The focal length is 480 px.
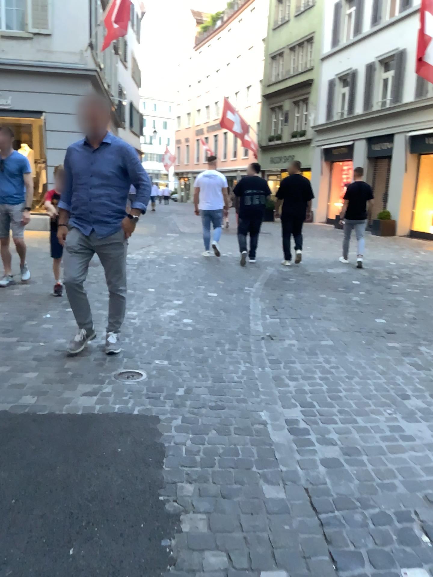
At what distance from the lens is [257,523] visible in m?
1.84

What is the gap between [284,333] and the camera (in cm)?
434

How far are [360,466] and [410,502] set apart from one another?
0.28 m

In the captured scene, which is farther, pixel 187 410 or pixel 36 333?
pixel 36 333

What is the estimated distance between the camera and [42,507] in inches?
72.5

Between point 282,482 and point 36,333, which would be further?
point 36,333

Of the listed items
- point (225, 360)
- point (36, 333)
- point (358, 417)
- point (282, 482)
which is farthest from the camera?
point (36, 333)

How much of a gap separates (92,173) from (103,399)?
1.49 m

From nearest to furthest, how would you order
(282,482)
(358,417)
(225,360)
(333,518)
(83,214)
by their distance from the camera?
(333,518) < (282,482) < (358,417) < (83,214) < (225,360)

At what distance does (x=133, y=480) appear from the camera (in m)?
2.04

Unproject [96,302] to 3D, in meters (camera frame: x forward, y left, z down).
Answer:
(4.87, 1.19, 0.20)

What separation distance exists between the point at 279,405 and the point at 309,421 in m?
0.24

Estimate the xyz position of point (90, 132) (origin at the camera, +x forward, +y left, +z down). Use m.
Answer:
(3.15, 0.82, -0.97)

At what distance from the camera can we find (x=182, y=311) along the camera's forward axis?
4855mm

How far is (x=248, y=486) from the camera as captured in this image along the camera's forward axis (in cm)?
206

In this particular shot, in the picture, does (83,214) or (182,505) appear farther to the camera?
(83,214)

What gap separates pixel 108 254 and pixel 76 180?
544 millimetres

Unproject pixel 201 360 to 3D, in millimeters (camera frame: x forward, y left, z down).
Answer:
(3555, 109, 576)

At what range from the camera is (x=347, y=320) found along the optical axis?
4.83m

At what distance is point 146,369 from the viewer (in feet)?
10.8

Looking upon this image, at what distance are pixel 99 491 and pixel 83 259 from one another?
1.86 metres

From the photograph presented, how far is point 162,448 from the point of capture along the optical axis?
231cm

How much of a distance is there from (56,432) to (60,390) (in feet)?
1.71
